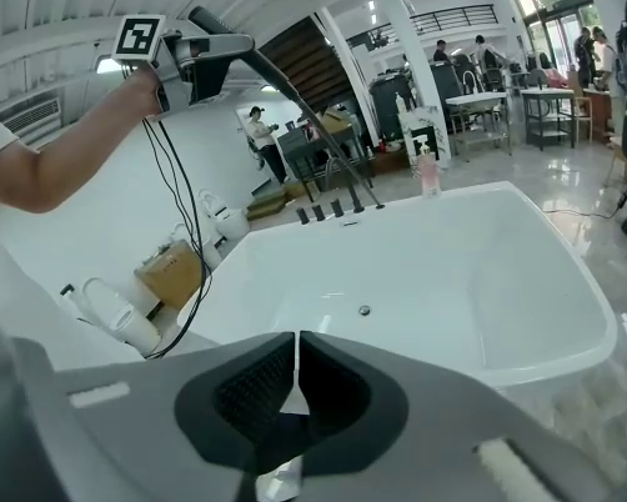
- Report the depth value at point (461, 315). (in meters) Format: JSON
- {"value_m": 0.724}
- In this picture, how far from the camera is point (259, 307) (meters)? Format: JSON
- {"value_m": 1.112}
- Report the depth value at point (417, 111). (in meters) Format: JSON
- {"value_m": 1.685}
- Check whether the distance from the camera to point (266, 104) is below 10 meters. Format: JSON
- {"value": true}
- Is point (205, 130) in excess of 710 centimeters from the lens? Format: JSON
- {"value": false}
